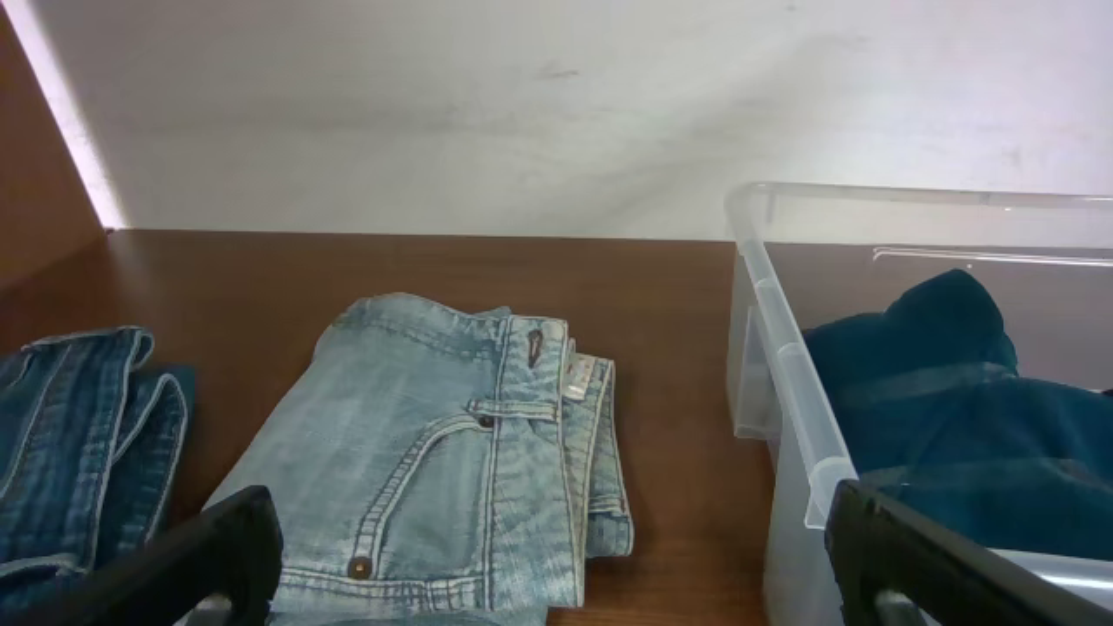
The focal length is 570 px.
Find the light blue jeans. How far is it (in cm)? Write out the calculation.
Position in the image: (426, 454)
Opposite edges: (240, 460), (616, 456)
Size in the image = √((616 - 240)² + (460 - 456)²) = 376 px
Actual size ≈ 19.7 cm
Distance from the camera = focal length × actual size / size in the image = 570 × 19.7 / 376 = 29.9 cm
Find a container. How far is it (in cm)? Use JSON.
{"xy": [840, 244], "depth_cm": 35.9}
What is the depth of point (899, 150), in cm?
56.3
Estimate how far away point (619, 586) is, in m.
0.27
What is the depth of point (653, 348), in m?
0.44
